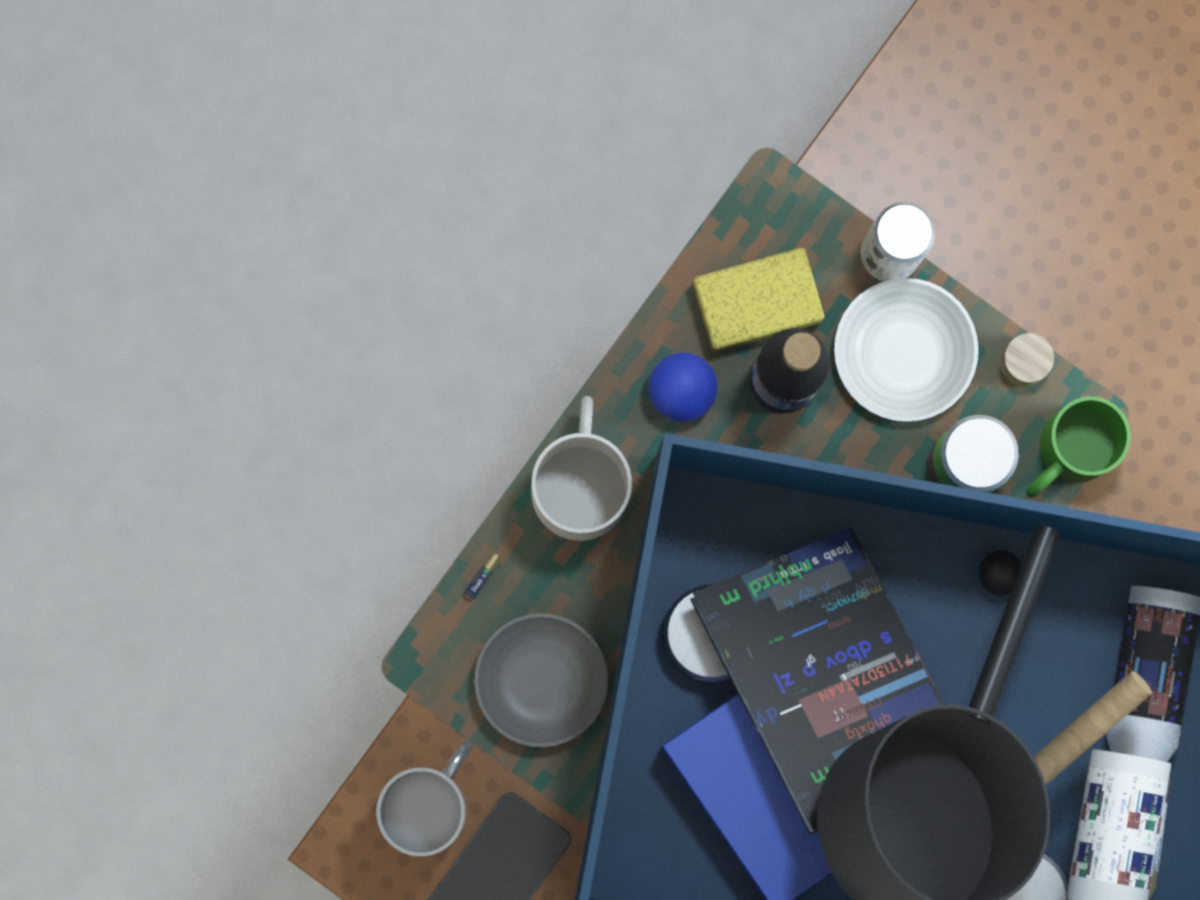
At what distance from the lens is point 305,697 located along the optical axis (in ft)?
14.143

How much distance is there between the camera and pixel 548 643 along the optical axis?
3.427 meters

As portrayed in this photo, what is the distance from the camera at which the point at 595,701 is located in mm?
3410

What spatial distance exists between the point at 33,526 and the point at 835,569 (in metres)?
1.255

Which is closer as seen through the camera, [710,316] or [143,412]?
[710,316]

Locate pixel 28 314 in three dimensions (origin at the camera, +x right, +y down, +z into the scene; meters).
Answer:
(-0.636, -0.151, 4.341)

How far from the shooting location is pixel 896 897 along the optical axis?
3179mm

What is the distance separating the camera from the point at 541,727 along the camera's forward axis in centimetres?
341.7

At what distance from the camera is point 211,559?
4.322 m

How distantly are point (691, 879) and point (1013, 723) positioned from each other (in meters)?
0.314

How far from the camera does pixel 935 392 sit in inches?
135.80

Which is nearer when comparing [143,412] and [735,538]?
[735,538]

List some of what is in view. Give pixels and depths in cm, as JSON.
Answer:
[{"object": "can", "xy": [974, 454], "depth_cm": 333.2}]

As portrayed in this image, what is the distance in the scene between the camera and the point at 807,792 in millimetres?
3301

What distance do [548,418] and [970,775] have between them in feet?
3.763

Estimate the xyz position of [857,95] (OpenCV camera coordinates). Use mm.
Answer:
(230, -316, 3481)

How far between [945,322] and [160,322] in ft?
3.912
